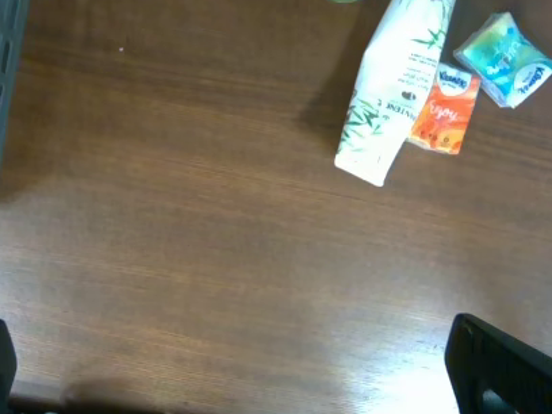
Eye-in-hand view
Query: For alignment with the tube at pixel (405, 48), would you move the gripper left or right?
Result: right
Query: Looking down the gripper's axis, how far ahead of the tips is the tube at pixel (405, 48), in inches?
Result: approximately 13.0 inches
